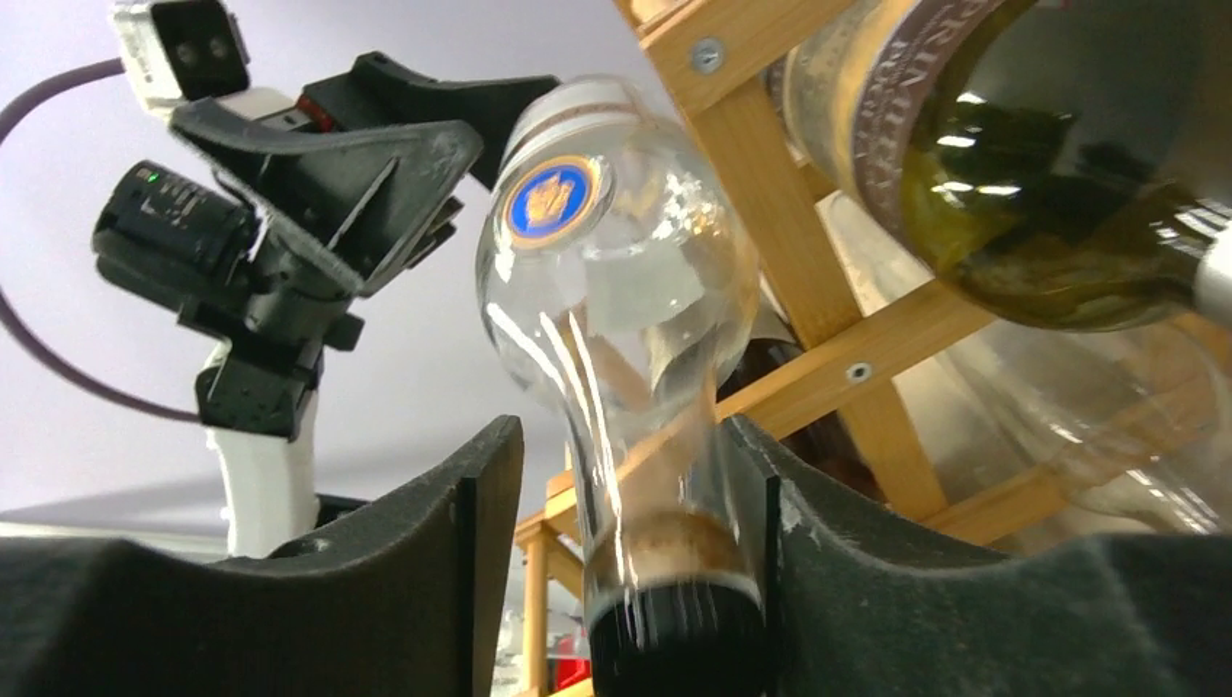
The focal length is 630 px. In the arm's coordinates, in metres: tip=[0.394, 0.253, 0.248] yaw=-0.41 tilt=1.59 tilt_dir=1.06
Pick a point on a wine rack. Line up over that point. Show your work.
Wine rack: at (712, 39)
Going straight down, the gripper lands at: (1176, 500)
Error right in the picture ~ 0.072 m (as if seen from straight overhead; perspective puts the point's pixel left of the landing spot)
Error up in the picture ~ 0.051 m
Picture right, in the arm's axes = (cos(yaw), sin(yaw)) = (cos(-0.41), sin(-0.41)) = (0.917, -0.399)
Picture up, in the arm's axes = (-sin(yaw), cos(yaw)) = (0.399, 0.917)
Move = error right * picture right + error up * picture up = 0.072 * (0.917, -0.399) + 0.051 * (0.399, 0.917) = (0.086, 0.018) m
Goal = tip + move = (0.394, 0.253) + (0.086, 0.018) = (0.480, 0.271) m
Length of the move = sqrt(0.086**2 + 0.018**2) = 0.088 m
Lined up before moving (within 0.02 m)? 0.088 >= 0.02, so no
